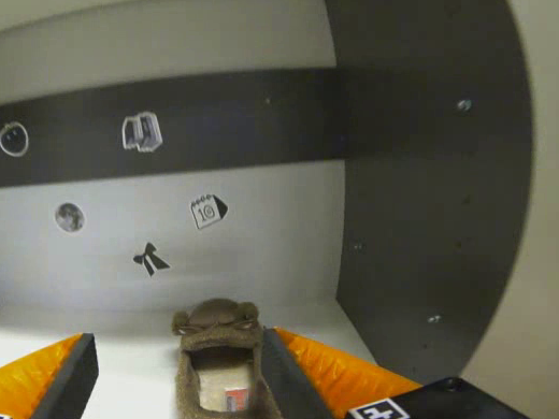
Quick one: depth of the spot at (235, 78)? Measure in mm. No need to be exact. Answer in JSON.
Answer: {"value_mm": 365}
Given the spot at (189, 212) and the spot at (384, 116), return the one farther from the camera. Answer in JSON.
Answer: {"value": "spot at (189, 212)"}
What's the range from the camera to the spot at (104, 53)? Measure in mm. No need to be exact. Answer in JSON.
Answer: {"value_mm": 321}
